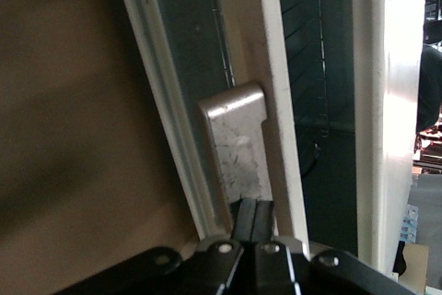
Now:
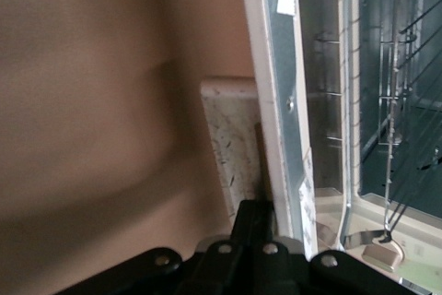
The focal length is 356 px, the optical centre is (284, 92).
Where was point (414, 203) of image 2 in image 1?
hidden
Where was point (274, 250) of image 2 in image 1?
on the gripper
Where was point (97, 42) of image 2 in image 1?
out of view
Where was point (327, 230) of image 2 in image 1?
hidden
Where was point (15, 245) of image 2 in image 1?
out of view
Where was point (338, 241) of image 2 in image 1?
hidden
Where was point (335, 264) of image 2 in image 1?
on the gripper
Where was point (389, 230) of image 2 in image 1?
hidden
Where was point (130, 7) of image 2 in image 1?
out of view
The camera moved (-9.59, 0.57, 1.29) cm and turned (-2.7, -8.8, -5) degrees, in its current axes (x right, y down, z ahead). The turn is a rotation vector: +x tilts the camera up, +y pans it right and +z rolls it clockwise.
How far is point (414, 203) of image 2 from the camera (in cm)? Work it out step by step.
In image 1: hidden, so can't triangulate
Estimated depth ≈ 34.0 cm
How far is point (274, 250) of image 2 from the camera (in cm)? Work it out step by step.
In image 1: it moves with the camera, so can't triangulate
Estimated depth ≈ 10.6 cm
